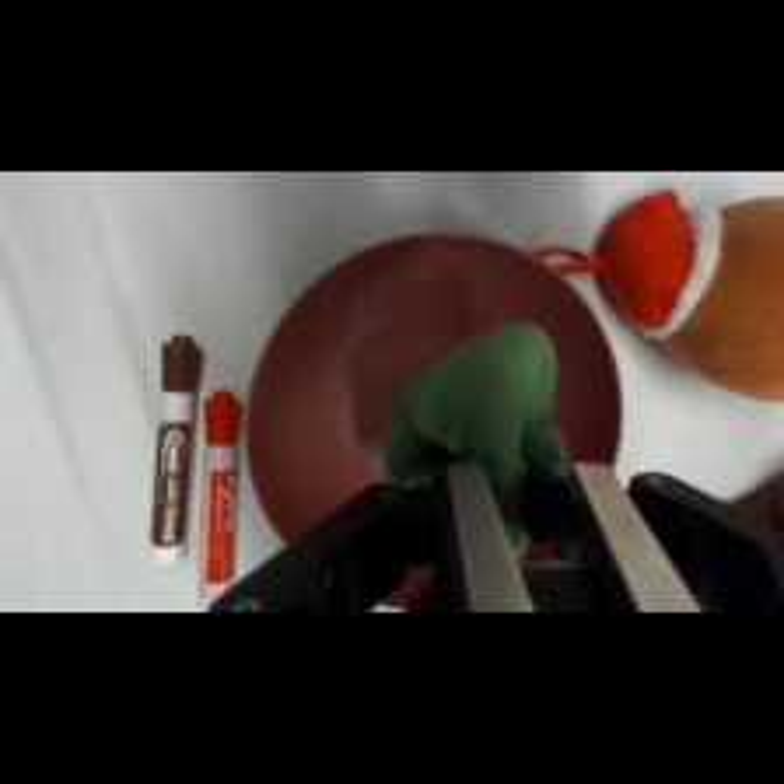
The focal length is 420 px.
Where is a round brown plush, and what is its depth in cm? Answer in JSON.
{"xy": [733, 337], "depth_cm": 20.6}
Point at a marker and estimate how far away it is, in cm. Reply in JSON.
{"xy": [180, 358], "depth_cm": 21.7}
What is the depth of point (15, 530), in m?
0.23
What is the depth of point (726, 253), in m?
0.20
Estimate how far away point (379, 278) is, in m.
0.20
